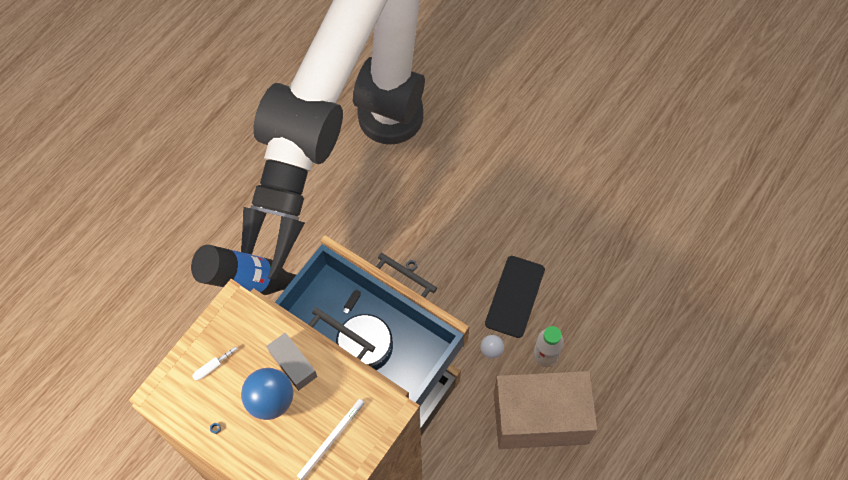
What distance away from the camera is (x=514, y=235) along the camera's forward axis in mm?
1882

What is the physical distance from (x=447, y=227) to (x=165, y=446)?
0.658 meters

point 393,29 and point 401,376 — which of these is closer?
point 401,376

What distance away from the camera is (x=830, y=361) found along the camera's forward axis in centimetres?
176.7

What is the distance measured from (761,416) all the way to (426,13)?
1.076 m

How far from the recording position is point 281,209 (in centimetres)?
154.1

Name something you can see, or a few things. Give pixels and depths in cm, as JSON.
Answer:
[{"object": "phone", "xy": [515, 296], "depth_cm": 181.7}, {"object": "plug", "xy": [212, 365], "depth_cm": 128.9}]

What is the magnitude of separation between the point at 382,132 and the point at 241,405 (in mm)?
810

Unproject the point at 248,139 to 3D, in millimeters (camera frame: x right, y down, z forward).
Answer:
(-358, -205, 1980)

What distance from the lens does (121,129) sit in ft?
6.537

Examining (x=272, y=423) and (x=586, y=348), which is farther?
(x=586, y=348)

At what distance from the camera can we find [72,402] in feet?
5.716

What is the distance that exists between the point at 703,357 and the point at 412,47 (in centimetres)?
78.3

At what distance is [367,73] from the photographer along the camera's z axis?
1.871 m

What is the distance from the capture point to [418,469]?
1580 mm

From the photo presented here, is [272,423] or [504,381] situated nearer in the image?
[272,423]

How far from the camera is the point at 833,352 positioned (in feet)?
5.821

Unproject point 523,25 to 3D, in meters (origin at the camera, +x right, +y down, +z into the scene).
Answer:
(0.215, -0.464, 2.101)
